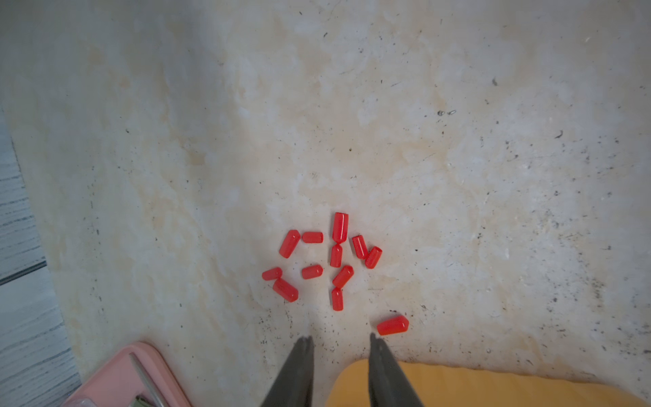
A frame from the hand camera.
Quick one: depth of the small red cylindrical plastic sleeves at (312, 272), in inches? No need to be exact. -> 7 in.
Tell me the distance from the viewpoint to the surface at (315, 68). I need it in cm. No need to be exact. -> Close to 18 cm.
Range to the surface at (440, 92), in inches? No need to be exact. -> The camera is 6 in from the surface at (440, 92).
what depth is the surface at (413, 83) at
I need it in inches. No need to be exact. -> Looks like 6 in.
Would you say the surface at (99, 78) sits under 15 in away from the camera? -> Yes
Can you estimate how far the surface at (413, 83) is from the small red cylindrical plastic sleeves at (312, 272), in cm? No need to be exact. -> Close to 16 cm.
